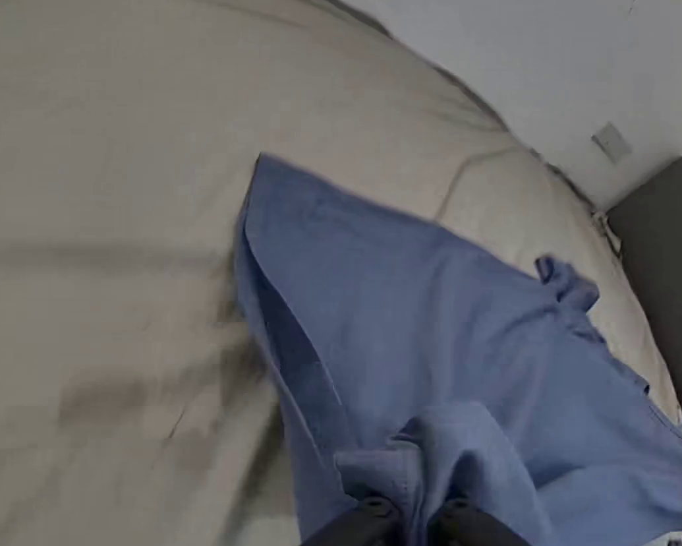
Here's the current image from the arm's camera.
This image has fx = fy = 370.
measured depth of the spot at (675,328) ... 83.5 cm
measured depth of the spot at (537,62) ... 101.2 cm
further back: the spot at (604,127) or the spot at (300,44) ... the spot at (604,127)
